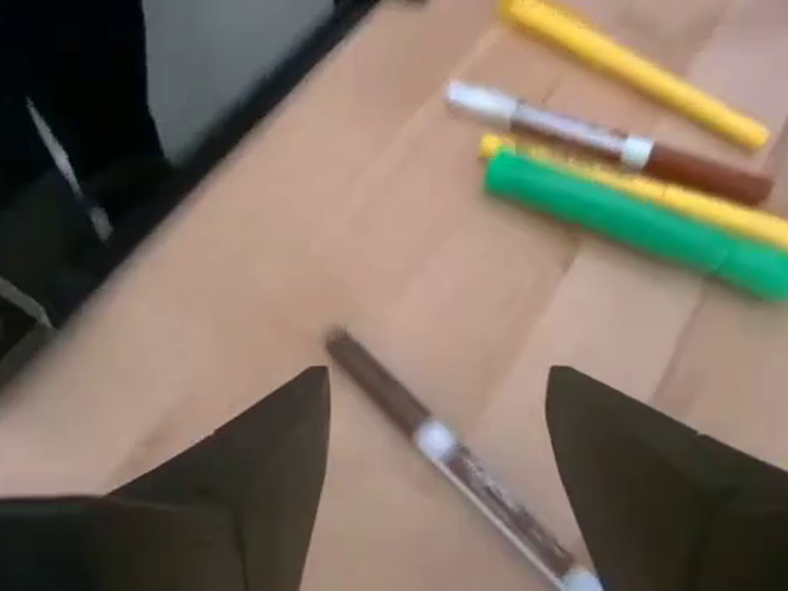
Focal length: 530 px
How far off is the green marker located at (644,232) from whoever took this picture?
197 millimetres

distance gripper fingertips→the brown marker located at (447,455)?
67 millimetres

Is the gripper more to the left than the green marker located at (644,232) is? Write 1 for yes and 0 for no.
1

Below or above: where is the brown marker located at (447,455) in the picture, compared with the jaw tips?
below

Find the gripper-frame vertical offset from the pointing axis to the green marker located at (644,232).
up by 9 millimetres

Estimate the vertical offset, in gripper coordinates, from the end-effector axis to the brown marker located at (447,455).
down by 50 millimetres

